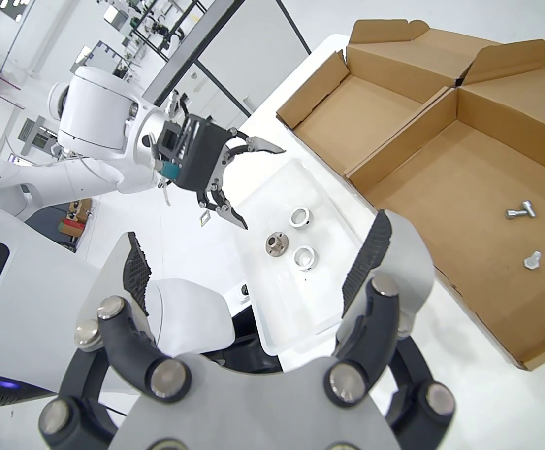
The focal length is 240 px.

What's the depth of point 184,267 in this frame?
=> about 2.16 meters
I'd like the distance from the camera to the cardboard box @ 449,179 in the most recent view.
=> about 0.37 meters
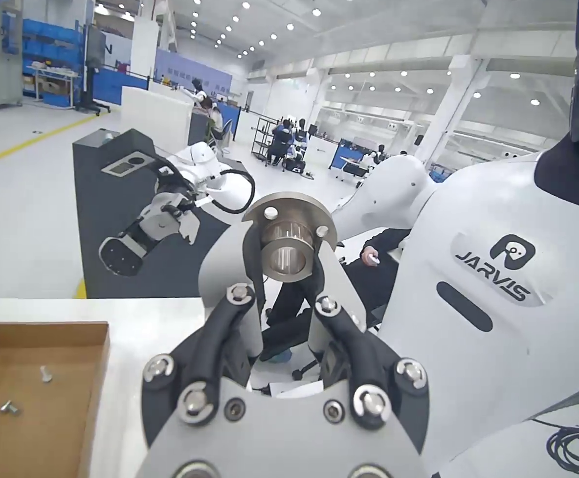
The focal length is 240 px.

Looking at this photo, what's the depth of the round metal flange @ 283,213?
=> about 0.13 meters
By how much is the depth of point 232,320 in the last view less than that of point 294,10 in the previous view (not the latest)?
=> 2.52 meters
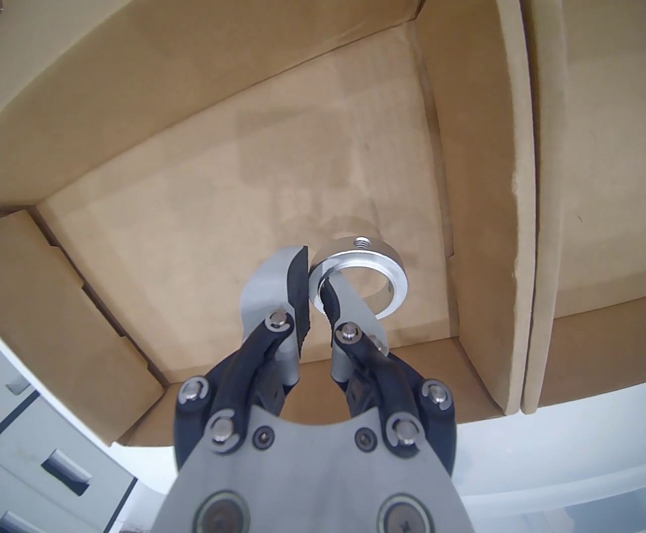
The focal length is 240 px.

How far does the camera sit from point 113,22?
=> about 0.07 meters
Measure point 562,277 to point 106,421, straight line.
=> about 0.38 meters
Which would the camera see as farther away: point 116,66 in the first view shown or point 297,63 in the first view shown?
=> point 116,66 in the first view shown
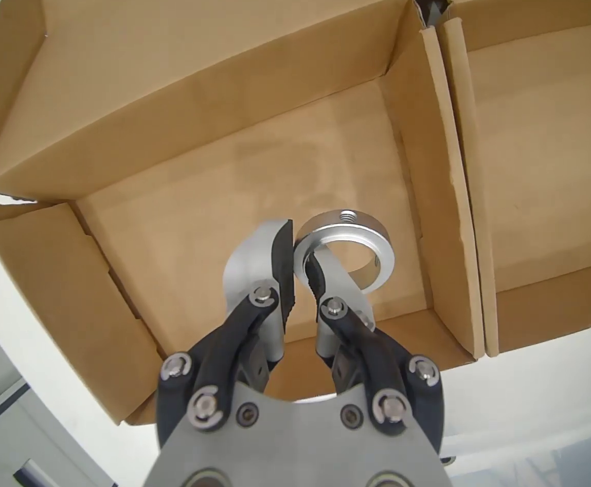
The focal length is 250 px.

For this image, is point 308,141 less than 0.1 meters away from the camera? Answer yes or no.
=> no
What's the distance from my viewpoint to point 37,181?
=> about 0.17 meters
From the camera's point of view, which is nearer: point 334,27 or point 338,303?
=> point 338,303
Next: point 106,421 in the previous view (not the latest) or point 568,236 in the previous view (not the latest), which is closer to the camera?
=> point 568,236 in the previous view (not the latest)
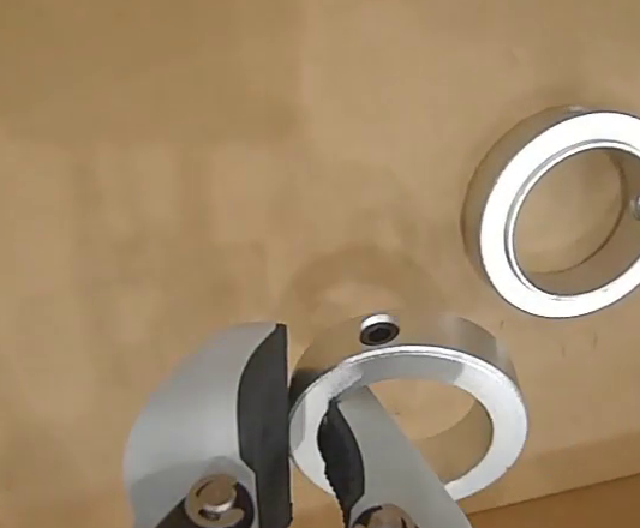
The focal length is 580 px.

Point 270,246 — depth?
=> about 0.15 meters
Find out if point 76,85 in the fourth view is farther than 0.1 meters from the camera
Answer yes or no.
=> yes
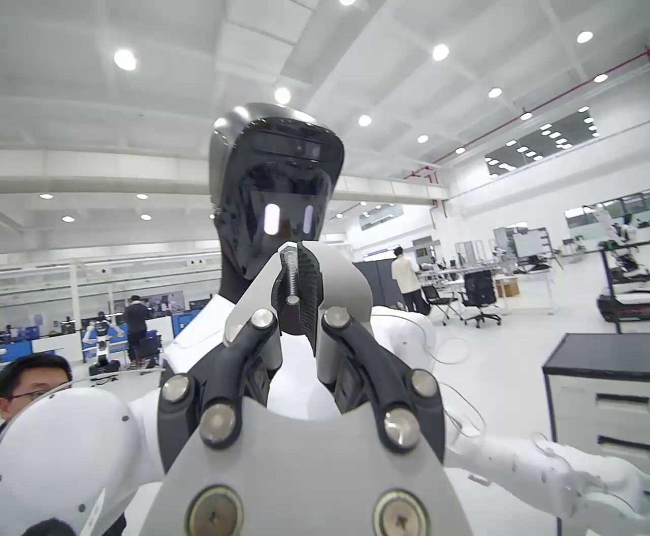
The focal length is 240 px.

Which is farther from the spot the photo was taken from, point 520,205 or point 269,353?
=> point 520,205
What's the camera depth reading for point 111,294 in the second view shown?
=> about 1.23 meters
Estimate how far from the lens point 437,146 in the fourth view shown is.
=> about 0.14 meters
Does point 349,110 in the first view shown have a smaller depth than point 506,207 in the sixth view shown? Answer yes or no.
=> yes
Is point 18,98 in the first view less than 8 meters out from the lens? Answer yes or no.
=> yes
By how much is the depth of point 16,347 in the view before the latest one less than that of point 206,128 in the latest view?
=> 3.85 meters
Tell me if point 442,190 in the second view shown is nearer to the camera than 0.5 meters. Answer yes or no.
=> yes
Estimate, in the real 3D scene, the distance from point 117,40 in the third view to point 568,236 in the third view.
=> about 0.26 meters
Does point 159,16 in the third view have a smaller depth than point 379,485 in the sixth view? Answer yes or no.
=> no
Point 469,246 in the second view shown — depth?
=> about 0.25 meters
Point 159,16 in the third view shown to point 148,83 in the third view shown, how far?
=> about 0.04 meters
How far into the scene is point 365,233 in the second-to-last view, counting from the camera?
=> about 0.15 meters
